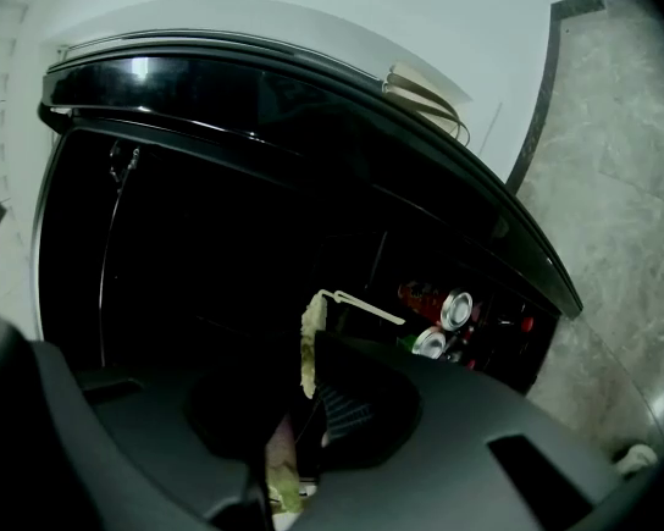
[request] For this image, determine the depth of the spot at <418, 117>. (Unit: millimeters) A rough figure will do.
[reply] 74 mm
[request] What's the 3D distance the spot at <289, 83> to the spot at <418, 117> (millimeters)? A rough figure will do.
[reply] 67 mm
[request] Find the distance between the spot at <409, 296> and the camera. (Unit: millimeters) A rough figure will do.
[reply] 288 mm
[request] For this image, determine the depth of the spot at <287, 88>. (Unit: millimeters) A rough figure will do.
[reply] 63 mm
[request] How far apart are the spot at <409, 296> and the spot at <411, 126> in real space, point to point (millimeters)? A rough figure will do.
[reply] 257 mm
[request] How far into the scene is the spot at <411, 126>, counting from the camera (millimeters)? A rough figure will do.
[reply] 76 mm
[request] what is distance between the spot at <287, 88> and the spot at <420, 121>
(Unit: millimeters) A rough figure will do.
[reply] 70 mm
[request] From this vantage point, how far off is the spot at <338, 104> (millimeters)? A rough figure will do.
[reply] 70 mm
